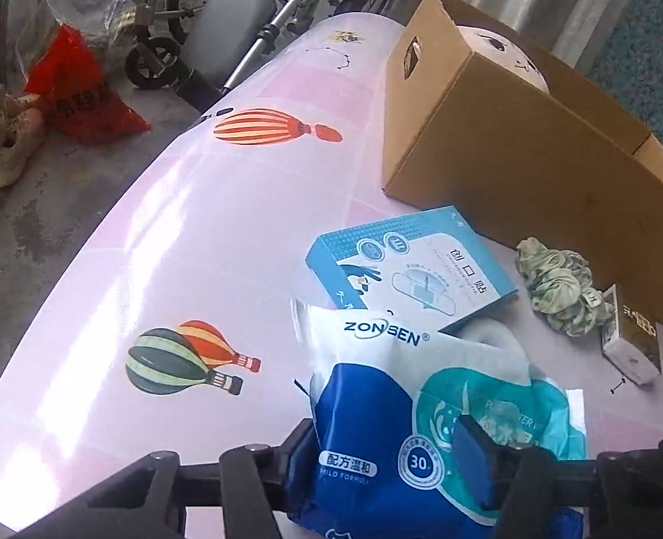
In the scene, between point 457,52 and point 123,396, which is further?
point 457,52

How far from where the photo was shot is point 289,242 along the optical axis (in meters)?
0.249

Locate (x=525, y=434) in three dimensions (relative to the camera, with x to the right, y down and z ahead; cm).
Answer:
(7.9, 6.7, 15.4)

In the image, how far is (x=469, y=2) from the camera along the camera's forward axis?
0.943 m

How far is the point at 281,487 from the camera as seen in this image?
0.087m

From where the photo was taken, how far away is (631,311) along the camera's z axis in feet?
0.946

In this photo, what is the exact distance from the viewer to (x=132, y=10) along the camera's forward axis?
102.4 cm

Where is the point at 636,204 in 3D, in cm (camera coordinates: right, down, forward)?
(22.5, -5.7, 26.3)

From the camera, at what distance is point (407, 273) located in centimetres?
22.9

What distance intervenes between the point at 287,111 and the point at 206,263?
6.88 inches

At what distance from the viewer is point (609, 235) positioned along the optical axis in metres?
0.290

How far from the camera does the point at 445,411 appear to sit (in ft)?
0.480

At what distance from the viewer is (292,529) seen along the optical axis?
12.7cm

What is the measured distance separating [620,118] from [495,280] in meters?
0.428

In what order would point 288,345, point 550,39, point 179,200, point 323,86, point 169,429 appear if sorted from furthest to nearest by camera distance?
point 550,39 > point 323,86 > point 179,200 > point 288,345 > point 169,429

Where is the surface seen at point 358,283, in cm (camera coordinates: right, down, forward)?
(1.3, 0.7, 21.6)

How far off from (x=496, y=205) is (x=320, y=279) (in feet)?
0.474

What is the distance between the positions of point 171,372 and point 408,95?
10.62 inches

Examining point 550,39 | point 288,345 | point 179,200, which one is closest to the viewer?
point 288,345

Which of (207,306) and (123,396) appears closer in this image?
(123,396)

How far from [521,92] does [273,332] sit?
0.198 metres

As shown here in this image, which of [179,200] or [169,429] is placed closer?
[169,429]

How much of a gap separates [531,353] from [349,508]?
18.7 centimetres
